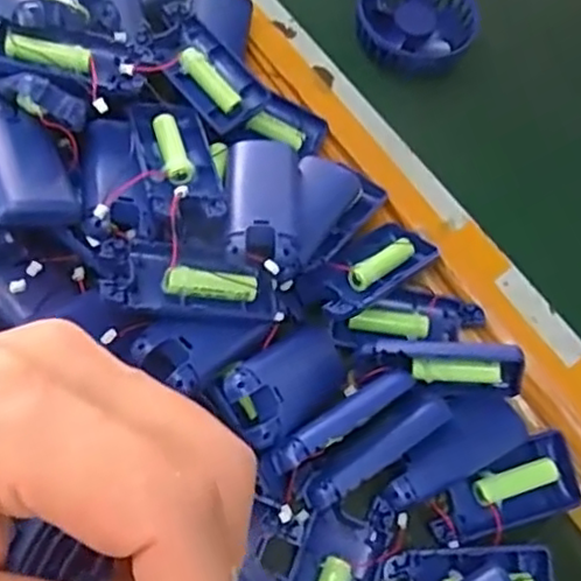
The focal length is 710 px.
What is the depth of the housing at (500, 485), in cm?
41.7
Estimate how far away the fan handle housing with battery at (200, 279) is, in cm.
38.7
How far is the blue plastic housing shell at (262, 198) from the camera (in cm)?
43.3
